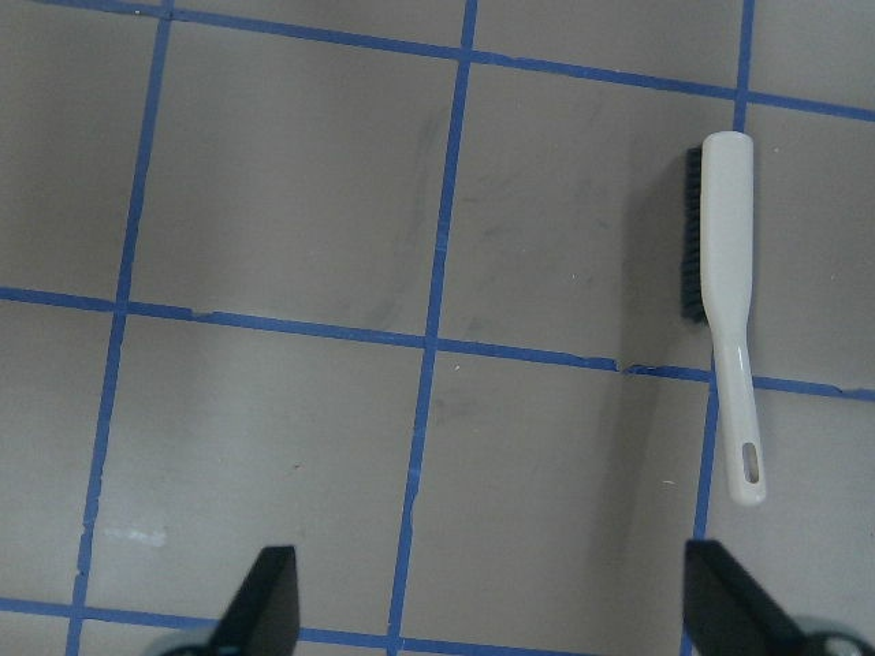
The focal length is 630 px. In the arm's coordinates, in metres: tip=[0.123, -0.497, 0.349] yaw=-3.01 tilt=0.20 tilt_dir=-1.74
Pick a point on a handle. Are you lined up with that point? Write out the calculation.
Handle: pixel (740, 424)
Where the gripper would land: (432, 441)
Offset right in the image ≈ 0.220 m
Offset up in the image ≈ 0.014 m
Image right, in the arm's axes = (cos(yaw), sin(yaw)) = (cos(-3.01), sin(-3.01)) = (-0.991, -0.131)
Image up, in the arm's axes = (-sin(yaw), cos(yaw)) = (0.131, -0.991)
Move = offset right · image right + offset up · image up = 0.220 · (-0.991, -0.131) + 0.014 · (0.131, -0.991) = (-0.216, -0.043) m
Target = tip + move = (0.123, -0.497) + (-0.216, -0.043) = (-0.093, -0.540) m
Distance to move = √((-0.216)² + (-0.043)²) = 0.220 m
Lined up (within 0.02 m)? 0.220 ≥ 0.02, so no
